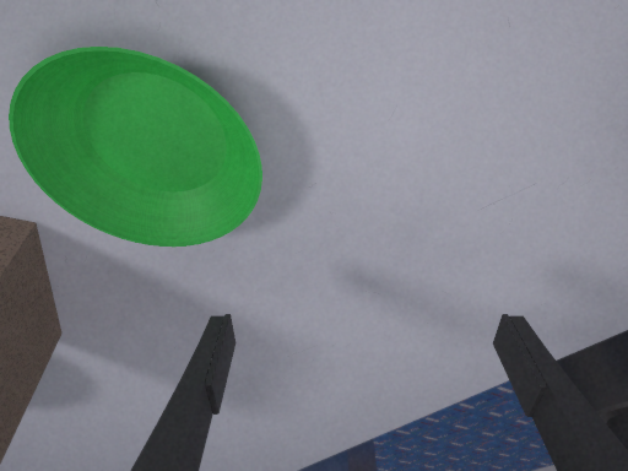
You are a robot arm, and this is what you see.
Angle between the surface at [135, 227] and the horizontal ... 55°
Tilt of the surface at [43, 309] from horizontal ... 90°
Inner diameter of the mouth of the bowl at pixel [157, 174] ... 8.7 cm
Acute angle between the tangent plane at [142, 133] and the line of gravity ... 90°
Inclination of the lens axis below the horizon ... 44°
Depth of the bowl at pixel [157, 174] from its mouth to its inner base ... 2.0 cm
